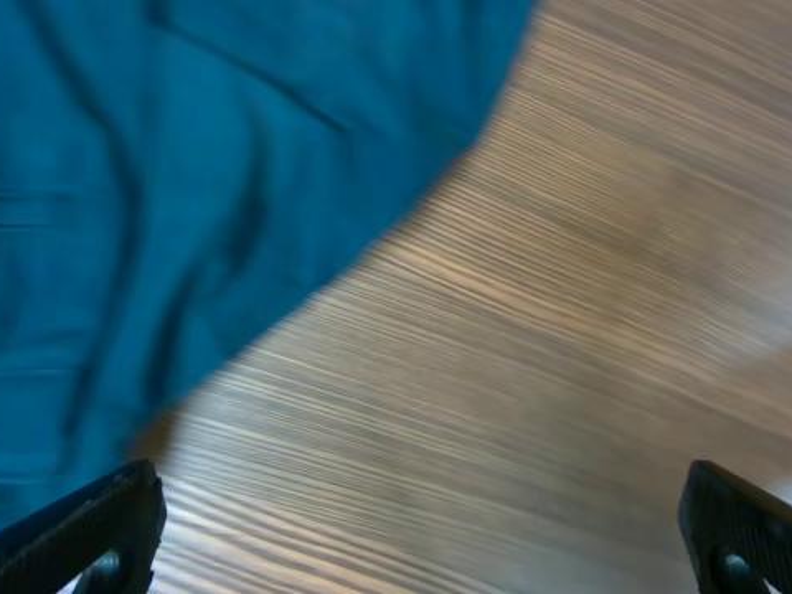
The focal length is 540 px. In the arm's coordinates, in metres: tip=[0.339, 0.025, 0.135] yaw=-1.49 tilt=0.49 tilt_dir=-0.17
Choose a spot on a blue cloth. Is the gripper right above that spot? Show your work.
Blue cloth: pixel (167, 150)
Spot straight below the gripper: (381, 379)
Offset right in the picture ≈ -0.087 m
Offset up in the picture ≈ 0.093 m
Picture right, in the arm's axes = (cos(yaw), sin(yaw)) = (cos(-1.49), sin(-1.49)) = (0.081, -0.997)
Picture up, in the arm's axes = (-sin(yaw), cos(yaw)) = (0.997, 0.081)
Move = offset right × picture right + offset up × picture up = -0.087 × (0.081, -0.997) + 0.093 × (0.997, 0.081) = (0.086, 0.094) m
New position = tip + move = (0.339, 0.025) + (0.086, 0.094) = (0.425, 0.119) m
Length of the move = √(0.086² + 0.094²) = 0.127 m
Lined up (within 0.02 m)? 0.127 ≥ 0.02, so no
